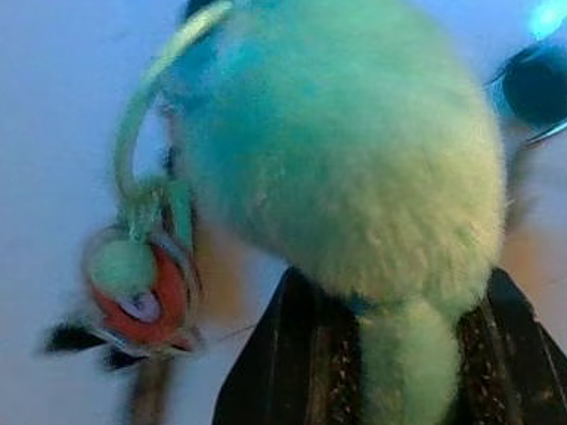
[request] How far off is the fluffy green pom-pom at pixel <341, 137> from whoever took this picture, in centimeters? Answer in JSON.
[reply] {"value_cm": 7.3}
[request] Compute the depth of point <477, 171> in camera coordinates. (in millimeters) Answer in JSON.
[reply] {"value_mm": 76}
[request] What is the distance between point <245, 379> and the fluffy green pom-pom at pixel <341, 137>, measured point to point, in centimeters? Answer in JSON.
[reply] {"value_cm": 3.1}
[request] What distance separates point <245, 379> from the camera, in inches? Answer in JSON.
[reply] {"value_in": 2.9}
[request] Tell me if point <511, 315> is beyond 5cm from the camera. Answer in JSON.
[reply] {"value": true}
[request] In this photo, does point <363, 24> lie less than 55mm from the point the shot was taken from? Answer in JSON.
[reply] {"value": false}
